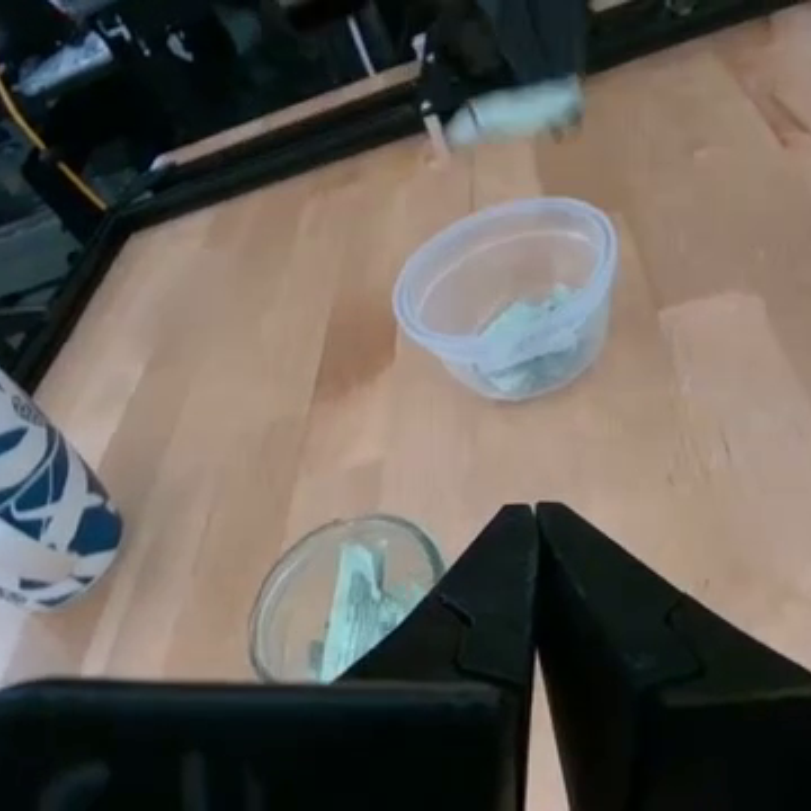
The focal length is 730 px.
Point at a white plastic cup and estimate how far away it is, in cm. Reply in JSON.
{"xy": [508, 296], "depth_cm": 37.2}
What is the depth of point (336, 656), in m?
0.24
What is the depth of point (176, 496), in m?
0.38
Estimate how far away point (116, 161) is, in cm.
195.5
